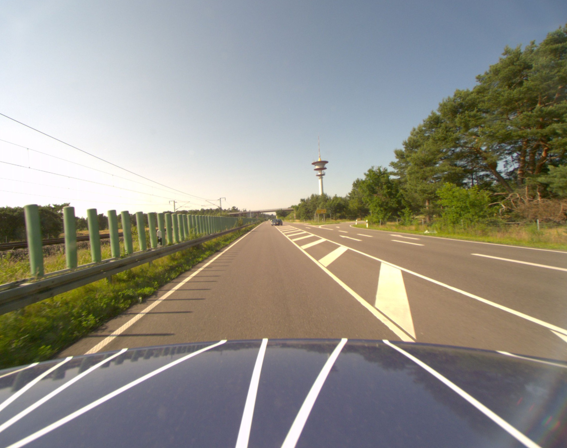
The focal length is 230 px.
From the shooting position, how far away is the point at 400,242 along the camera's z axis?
605 inches

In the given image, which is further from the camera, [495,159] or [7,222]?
[7,222]

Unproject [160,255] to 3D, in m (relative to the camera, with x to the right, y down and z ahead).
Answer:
(-4.02, 1.02, 7.27)

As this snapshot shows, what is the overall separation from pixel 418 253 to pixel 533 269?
11.5 feet

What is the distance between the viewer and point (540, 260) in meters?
8.57

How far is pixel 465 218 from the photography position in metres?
18.4

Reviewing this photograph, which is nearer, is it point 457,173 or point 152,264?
point 152,264

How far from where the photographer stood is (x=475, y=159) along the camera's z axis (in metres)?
29.1

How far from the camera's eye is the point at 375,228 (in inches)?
1228

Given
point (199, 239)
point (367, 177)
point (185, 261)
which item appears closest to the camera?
point (185, 261)

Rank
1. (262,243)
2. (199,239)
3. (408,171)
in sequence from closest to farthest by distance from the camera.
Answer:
(199,239) → (262,243) → (408,171)

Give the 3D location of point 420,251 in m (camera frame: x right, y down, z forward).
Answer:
(6.12, 1.23, 11.15)

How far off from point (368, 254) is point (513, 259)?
4.67 meters

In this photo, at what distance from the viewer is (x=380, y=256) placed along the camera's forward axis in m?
10.0

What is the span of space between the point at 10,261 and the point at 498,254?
77.4 feet

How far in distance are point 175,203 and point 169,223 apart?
62.4 meters

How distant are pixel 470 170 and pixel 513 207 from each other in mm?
7510

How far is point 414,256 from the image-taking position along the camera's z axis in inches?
389

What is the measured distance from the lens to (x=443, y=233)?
64.6ft

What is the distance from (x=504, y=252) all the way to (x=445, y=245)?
9.59 feet

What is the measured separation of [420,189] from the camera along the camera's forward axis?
82.1 feet

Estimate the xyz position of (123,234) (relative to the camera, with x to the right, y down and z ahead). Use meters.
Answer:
(-4.37, 0.28, 6.03)
